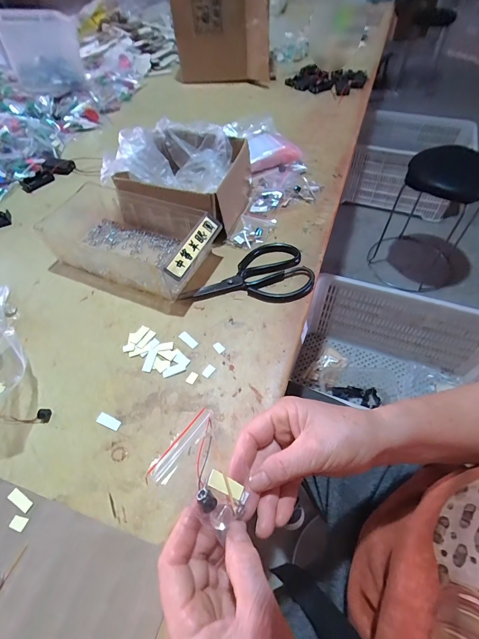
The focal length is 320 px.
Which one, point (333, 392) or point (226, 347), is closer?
point (226, 347)

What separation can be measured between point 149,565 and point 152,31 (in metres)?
1.402

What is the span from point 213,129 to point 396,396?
0.983 meters

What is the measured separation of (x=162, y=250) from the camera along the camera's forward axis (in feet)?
1.633

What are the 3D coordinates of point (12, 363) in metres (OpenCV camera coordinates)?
(-0.284, 0.055, 0.394)

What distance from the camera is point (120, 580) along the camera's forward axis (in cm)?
26.4

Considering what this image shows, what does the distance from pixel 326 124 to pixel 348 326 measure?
675 mm

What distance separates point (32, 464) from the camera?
0.327m

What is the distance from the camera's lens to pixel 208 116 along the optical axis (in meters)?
0.925

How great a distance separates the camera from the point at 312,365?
1.149 meters

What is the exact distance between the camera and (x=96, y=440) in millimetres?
336

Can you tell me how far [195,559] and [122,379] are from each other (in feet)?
0.693

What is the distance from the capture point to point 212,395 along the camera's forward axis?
358mm

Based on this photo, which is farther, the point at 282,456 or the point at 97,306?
the point at 97,306

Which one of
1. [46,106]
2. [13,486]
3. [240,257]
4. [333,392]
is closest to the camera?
[13,486]

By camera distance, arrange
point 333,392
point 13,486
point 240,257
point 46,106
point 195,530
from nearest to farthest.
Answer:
point 195,530 < point 13,486 < point 240,257 < point 46,106 < point 333,392

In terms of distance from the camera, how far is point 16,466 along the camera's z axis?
326 mm

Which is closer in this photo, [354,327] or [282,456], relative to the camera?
[282,456]

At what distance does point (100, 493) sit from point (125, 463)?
0.033 metres

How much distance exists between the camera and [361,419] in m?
0.256

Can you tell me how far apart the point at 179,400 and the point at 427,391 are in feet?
3.461

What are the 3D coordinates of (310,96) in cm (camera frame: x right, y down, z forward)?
(18.2, -57.3, 81.2)

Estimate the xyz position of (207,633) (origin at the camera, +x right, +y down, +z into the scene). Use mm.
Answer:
(-18, 181, 182)
